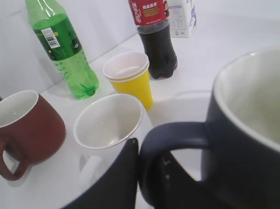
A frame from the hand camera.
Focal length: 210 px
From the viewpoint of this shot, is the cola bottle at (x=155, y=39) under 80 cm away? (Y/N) Y
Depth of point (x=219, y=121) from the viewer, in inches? 3.2 in
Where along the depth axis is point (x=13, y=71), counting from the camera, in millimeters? 444 mm
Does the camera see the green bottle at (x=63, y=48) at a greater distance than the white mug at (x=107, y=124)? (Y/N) Y
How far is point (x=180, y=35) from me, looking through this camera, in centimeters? 52.6 cm
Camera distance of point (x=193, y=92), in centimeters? 36.1 cm
